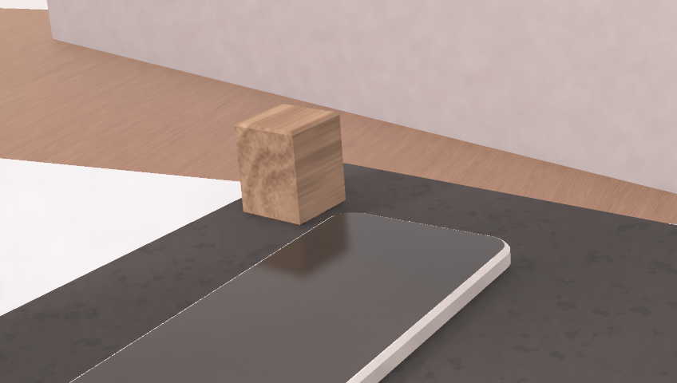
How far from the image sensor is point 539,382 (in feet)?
1.09

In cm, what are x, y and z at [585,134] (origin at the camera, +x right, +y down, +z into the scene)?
(67.0, -15.5, 312.7)

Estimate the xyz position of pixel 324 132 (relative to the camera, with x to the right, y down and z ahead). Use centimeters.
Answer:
(-0.6, -2.4, 45.7)

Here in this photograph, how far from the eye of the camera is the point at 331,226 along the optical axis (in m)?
0.43

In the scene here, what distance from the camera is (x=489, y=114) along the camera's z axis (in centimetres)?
336.6

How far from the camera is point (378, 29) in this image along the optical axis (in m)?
3.61

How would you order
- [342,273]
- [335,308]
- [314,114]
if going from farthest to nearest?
1. [314,114]
2. [342,273]
3. [335,308]

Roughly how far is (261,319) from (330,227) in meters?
0.08

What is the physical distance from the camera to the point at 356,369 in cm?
33.1

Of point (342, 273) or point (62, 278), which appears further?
point (62, 278)

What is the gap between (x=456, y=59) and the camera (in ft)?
11.16

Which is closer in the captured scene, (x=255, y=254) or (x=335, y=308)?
(x=335, y=308)

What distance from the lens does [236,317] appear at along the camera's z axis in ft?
1.21

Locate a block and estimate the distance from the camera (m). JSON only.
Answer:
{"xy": [290, 163], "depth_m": 0.446}

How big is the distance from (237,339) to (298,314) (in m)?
0.02

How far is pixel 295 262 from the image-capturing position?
1.324 ft

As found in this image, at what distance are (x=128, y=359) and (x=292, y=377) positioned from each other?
5.3 centimetres

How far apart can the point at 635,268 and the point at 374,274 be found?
0.09 meters
